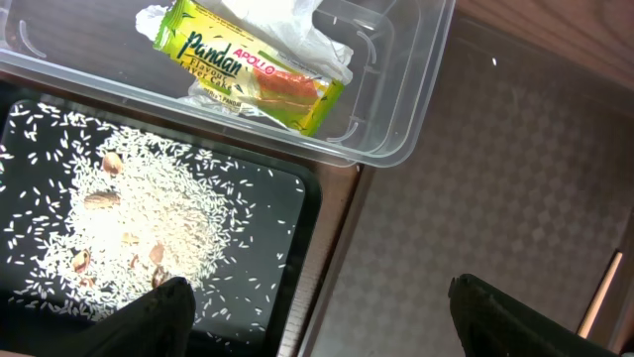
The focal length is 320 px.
(1) How much should the claw move across and up or down to aim at the yellow-green wrapper located at [245, 72]? A rough figure will do.
Solution: 2 inches left, then 1 inch up
(2) gap between jaw tips and the black tray located at [34, 327]? A rough figure will do.
Solution: Approx. 12 inches
(3) how far forward along the gripper's pointing direction is the yellow-green wrapper located at [245, 72] relative to the finger tips
A rough figure will do.
Solution: Approx. 7 inches
